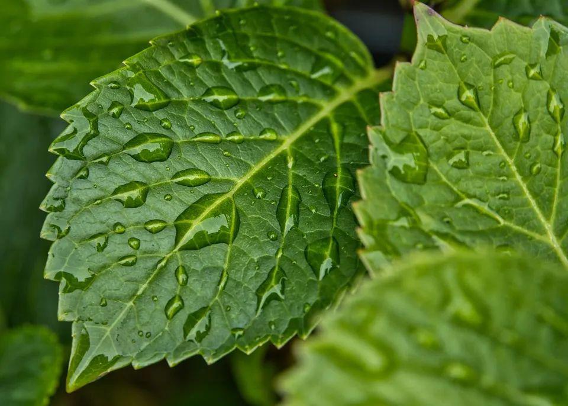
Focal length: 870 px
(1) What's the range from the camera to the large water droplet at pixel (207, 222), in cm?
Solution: 22.7 cm
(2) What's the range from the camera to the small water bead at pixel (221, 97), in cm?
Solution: 24.1 cm
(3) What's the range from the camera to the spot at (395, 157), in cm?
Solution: 21.4 cm
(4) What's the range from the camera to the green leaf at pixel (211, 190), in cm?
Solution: 23.1 cm
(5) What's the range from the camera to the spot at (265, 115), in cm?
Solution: 24.5 cm
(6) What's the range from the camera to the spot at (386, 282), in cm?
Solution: 17.6 cm
